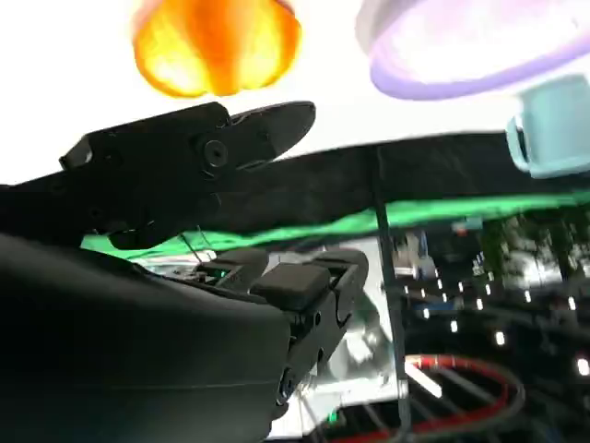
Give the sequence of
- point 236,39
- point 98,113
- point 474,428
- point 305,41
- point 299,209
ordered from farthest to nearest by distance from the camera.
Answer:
point 474,428, point 299,209, point 98,113, point 305,41, point 236,39

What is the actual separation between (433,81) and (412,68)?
33 millimetres

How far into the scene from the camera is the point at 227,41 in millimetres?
202

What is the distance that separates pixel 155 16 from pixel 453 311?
14.725ft

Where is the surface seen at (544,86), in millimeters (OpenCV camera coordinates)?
(277, -155, 398)

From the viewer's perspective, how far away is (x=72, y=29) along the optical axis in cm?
20.4

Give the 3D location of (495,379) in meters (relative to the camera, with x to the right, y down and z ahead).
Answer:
(2.048, 1.589, 3.665)

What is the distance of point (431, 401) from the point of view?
369.7 cm

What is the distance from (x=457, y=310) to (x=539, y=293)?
33.29 inches

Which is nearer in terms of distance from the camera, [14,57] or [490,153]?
[14,57]

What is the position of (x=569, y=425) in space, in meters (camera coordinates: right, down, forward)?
(2.391, 1.751, 3.132)

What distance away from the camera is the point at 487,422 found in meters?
3.35

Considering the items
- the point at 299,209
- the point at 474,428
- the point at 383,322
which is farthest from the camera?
the point at 474,428

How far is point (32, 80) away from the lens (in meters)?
0.25

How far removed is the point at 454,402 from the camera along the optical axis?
3611 millimetres

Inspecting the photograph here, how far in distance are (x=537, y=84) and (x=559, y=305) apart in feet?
14.01

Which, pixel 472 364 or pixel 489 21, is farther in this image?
pixel 472 364

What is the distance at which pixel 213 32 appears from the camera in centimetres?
19.8

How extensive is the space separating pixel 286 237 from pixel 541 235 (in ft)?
12.88

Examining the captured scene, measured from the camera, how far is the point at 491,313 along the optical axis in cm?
399.1

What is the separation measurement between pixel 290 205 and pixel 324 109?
0.45 m

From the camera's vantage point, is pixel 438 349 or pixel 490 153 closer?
pixel 490 153

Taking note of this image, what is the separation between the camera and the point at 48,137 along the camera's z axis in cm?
35.2
